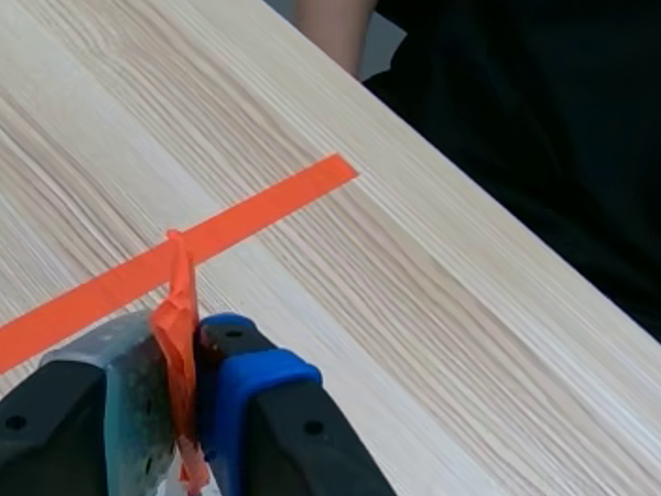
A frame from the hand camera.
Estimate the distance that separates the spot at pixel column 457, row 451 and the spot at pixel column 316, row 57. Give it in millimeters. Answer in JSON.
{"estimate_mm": 276}
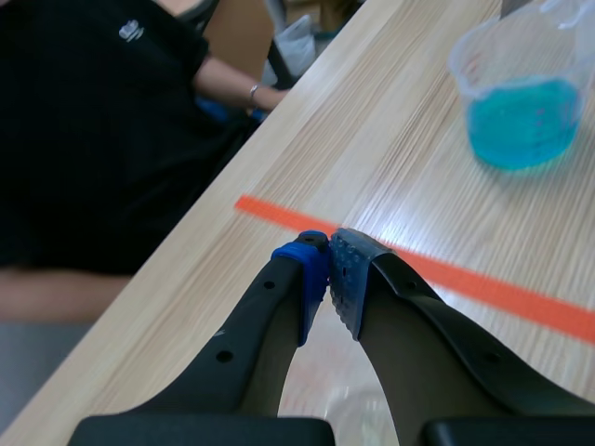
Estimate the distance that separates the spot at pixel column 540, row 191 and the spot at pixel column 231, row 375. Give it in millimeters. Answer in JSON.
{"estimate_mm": 285}
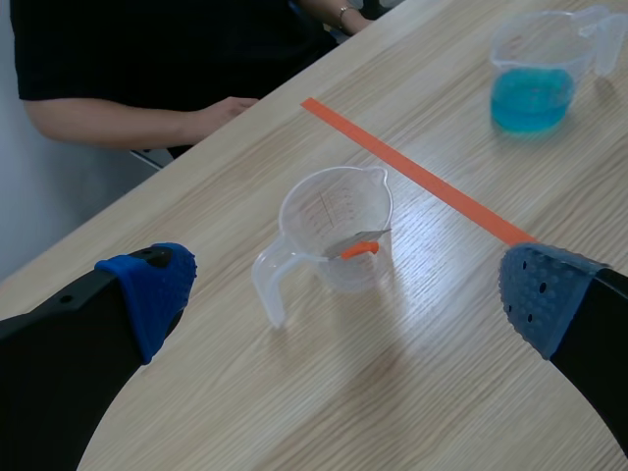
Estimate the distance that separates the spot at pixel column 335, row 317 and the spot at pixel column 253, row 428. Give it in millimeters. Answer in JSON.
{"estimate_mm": 115}
